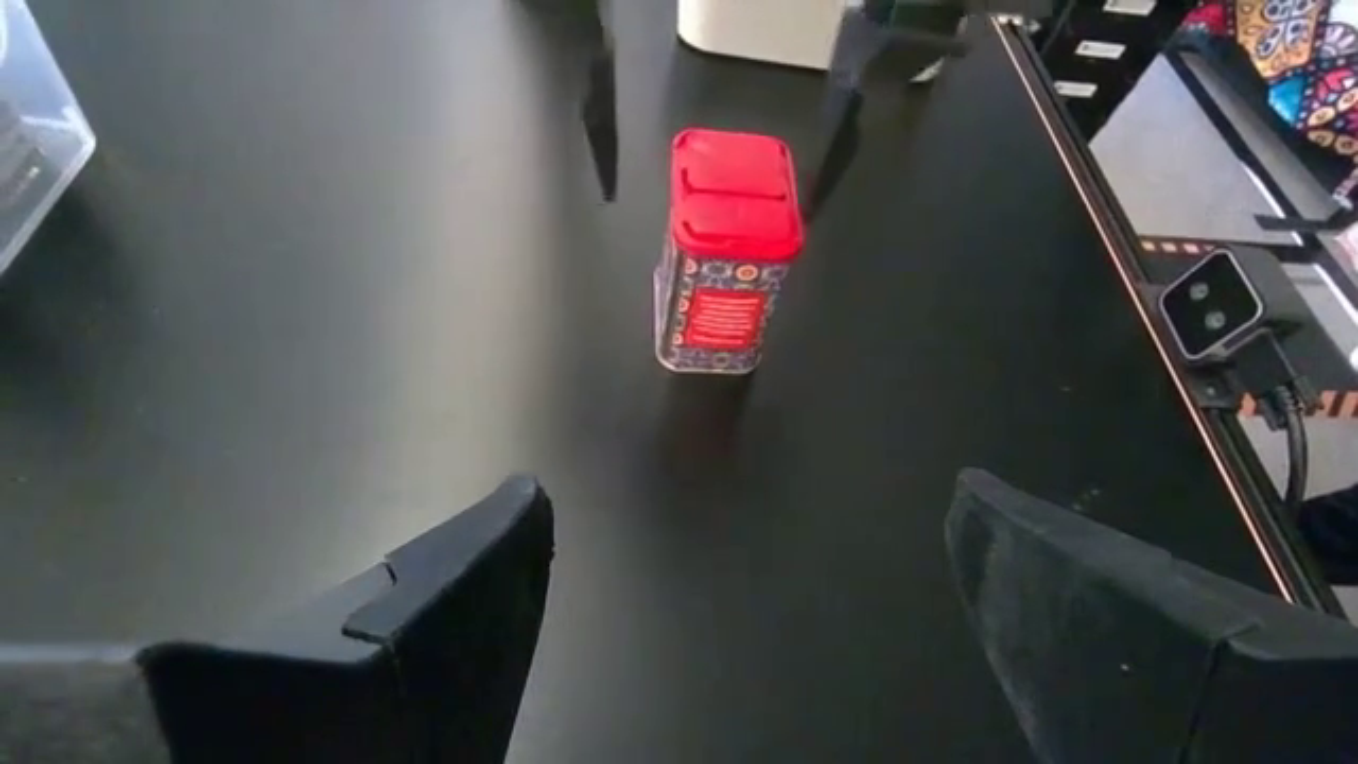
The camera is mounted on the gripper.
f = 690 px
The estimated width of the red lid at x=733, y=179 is 46 millimeters.
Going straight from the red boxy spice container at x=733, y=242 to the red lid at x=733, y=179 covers 29 millimeters.
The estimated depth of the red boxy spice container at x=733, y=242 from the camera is 244 millimeters.
